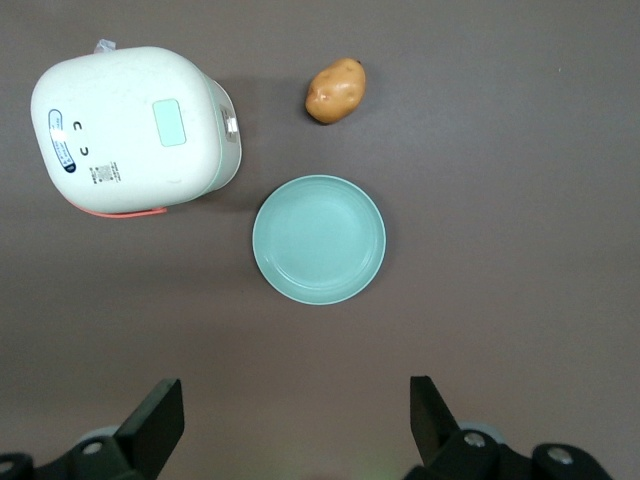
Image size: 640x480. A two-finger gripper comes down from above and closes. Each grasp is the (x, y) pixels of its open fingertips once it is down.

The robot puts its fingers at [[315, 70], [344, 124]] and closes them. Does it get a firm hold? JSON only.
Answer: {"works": true}

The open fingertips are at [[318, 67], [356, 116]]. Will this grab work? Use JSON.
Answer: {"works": true}

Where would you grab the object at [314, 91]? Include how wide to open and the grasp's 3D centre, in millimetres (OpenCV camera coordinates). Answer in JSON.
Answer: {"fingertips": [[318, 65], [354, 120]], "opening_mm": 87, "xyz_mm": [17, -203, 529]}

